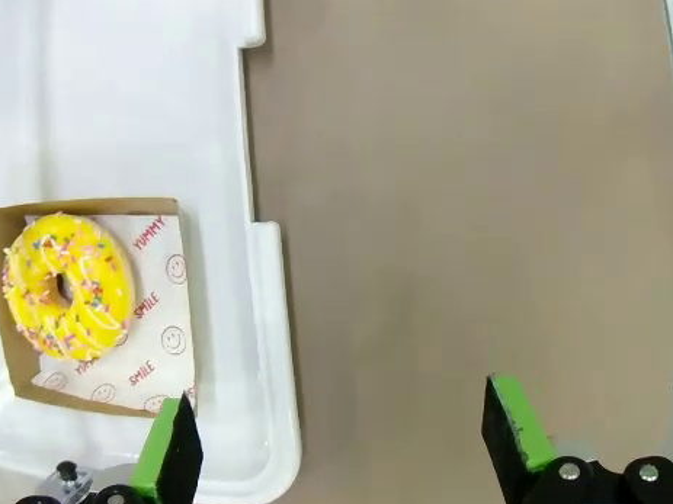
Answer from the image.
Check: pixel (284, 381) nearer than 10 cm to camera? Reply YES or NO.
NO
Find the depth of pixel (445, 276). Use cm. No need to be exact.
Roughly 30 cm.
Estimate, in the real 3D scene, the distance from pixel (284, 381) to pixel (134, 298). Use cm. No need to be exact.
10 cm or so.
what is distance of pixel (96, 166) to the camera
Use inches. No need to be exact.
12 in.
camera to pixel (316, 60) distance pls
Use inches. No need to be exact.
I'd say 12 in.
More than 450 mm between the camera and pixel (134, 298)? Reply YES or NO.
NO
